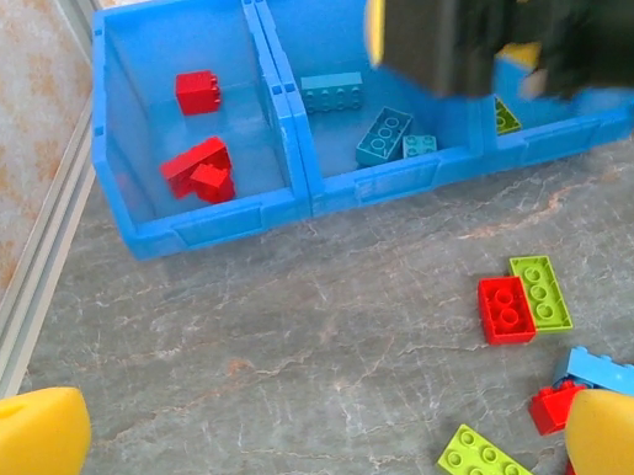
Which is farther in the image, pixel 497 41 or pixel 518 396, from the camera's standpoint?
pixel 518 396

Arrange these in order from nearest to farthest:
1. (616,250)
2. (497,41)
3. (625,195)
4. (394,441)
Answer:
(497,41) < (394,441) < (616,250) < (625,195)

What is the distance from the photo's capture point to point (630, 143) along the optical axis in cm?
47.4

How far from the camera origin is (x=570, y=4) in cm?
17.4

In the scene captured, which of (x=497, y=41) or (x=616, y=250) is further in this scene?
(x=616, y=250)

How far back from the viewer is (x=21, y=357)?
1.291ft

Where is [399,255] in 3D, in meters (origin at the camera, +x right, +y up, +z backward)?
(0.072, -0.015, -0.422)

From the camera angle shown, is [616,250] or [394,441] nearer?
[394,441]

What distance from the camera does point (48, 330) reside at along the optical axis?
404mm

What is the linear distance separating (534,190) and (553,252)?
0.069 metres

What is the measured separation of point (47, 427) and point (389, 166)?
35.0 centimetres

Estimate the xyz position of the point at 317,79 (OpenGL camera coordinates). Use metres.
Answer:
(0.000, 0.165, -0.503)

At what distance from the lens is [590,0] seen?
0.181 metres

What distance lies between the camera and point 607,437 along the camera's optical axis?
0.268 ft

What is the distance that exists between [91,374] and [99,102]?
21.7 cm

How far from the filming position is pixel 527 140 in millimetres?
410

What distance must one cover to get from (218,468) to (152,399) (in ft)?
0.243

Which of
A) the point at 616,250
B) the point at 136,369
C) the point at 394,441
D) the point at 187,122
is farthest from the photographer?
the point at 187,122

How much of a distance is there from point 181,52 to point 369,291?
32.0cm

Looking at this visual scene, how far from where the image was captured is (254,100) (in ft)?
1.767

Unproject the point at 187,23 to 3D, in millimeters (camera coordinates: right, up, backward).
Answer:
(-130, 215, -483)

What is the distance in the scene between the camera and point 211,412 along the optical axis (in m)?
0.359

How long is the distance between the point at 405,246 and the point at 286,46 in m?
0.266
